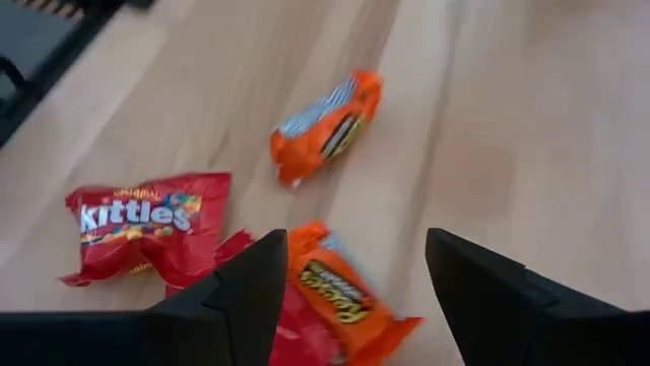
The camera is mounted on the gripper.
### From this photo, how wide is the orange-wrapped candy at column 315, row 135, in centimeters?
3

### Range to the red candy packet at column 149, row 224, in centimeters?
15

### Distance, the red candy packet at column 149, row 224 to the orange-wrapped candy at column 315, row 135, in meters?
0.09

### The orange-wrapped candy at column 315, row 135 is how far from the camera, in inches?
7

